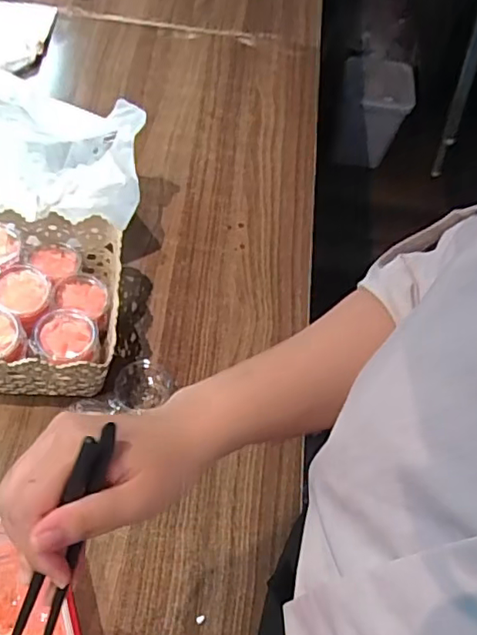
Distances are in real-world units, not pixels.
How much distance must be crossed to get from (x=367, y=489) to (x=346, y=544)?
0.033m

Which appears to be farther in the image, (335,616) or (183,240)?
(183,240)

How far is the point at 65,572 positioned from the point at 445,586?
0.171m

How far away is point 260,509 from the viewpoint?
0.567 meters

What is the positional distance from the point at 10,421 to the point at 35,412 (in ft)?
0.095

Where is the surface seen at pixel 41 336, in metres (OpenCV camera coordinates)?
(-0.201, 0.021, 0.563)

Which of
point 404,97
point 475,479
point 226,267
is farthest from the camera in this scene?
point 404,97

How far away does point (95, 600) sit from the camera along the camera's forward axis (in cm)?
47.4

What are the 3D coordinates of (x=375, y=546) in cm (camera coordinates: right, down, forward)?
(6.0, 10.0, 23.9)

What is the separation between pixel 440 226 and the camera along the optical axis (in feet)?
1.443

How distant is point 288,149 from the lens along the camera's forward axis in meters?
0.939

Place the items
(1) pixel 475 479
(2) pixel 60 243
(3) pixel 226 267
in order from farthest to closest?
(3) pixel 226 267, (2) pixel 60 243, (1) pixel 475 479

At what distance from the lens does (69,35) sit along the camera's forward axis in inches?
37.80

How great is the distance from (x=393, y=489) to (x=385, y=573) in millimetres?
35

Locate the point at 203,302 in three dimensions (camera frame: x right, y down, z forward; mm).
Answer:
(-47, -11, 726)

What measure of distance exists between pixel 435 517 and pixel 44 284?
485 millimetres

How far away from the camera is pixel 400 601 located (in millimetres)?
209

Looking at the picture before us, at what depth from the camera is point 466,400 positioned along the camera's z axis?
0.220 meters

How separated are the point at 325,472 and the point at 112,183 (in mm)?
476

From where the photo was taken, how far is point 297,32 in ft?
3.588

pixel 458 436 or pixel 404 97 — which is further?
pixel 404 97

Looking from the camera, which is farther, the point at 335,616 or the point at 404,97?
the point at 404,97

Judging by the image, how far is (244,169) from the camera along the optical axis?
0.886m
